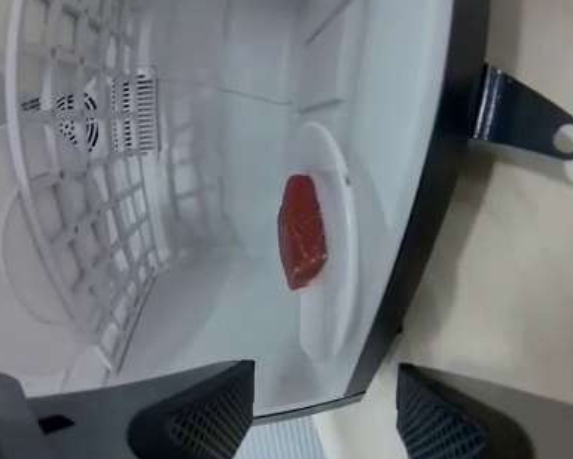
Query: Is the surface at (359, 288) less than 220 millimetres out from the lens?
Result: yep
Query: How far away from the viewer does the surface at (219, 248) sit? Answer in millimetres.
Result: That's 298 millimetres.
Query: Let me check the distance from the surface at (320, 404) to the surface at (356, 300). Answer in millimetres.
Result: approx 100 millimetres
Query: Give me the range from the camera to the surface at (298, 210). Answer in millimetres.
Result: Looks like 145 millimetres.
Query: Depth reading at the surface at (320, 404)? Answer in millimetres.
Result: Its depth is about 137 millimetres.
